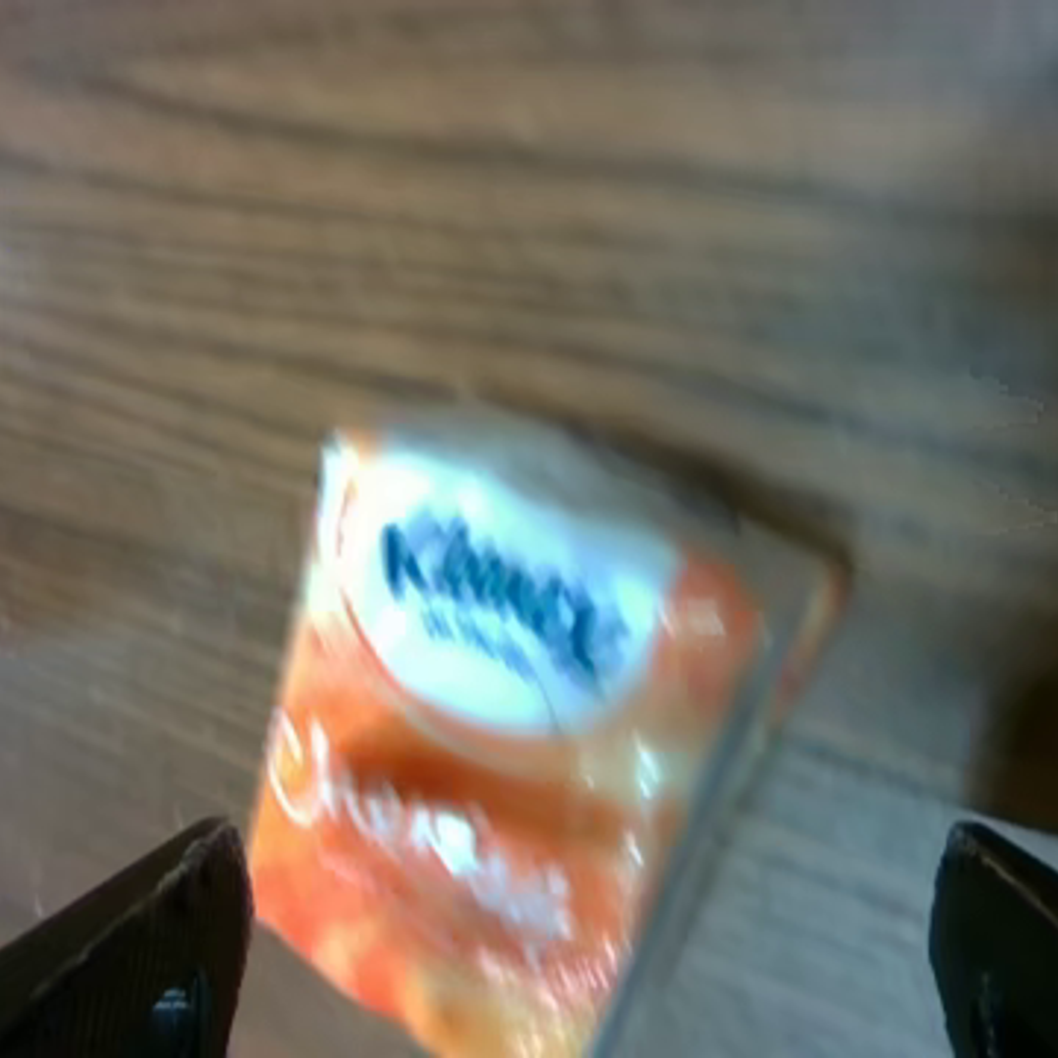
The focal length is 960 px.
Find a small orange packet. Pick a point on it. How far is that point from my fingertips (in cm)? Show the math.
Where the fingertips would meet: pixel (583, 875), depth: about 9.5 cm
Small orange packet: pixel (565, 627), depth: about 9.1 cm
Forward = object depth - fingertip depth = 9.1 - 9.5 = -0.4 cm
Right of the fingertips: about -0.2 cm
Down from the fingertips: about -2.5 cm
Total distance = sqrt(forward^2 + right^2 + down^2) = sqrt((-0.4)^2 + (-0.2)^2 + (-2.5)^2) = 2.5 cm
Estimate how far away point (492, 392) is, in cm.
12.2
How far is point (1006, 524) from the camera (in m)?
0.098
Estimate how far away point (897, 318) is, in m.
0.099
